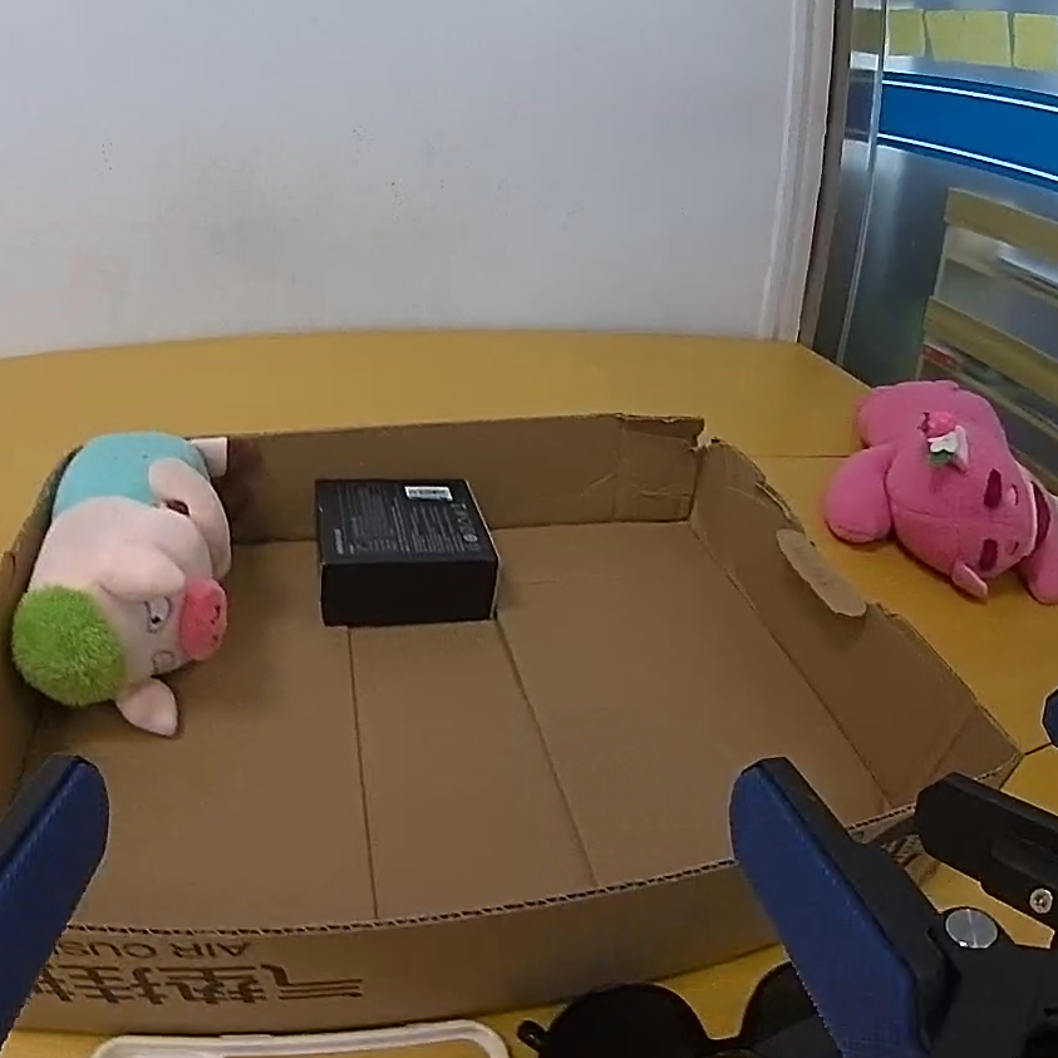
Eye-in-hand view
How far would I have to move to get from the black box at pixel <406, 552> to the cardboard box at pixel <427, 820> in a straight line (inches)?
6.1 in

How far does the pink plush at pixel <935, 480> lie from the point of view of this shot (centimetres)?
48.0 cm

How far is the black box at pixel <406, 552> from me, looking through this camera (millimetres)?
427 mm

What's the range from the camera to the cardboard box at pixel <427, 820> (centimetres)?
32.5 cm

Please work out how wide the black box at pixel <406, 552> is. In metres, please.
0.099 m

